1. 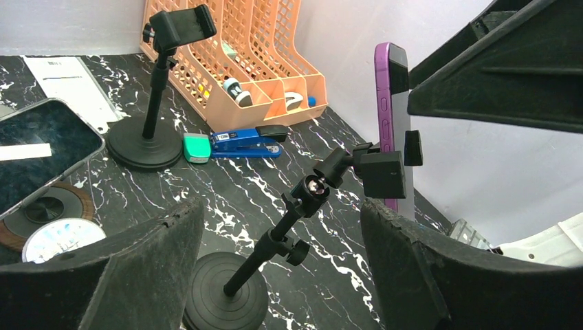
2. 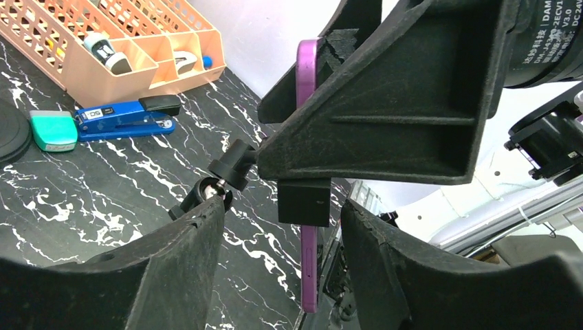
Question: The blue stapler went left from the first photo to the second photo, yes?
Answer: yes

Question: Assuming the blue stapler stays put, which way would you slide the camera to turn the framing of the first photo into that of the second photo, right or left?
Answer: right

